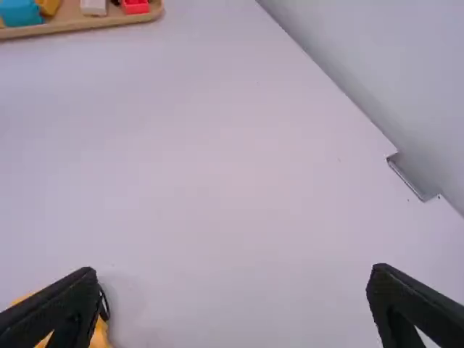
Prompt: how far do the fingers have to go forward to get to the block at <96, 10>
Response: Around 37.8 centimeters forward.

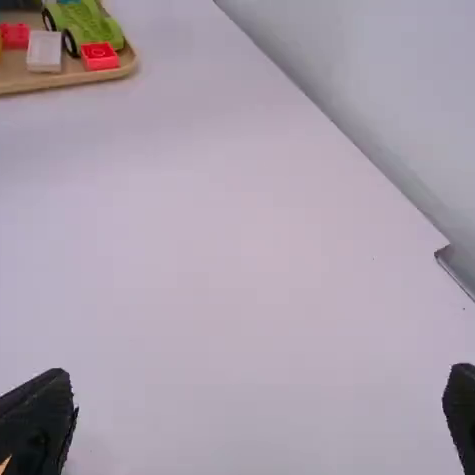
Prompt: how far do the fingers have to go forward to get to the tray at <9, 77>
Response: Around 36.0 centimeters forward.

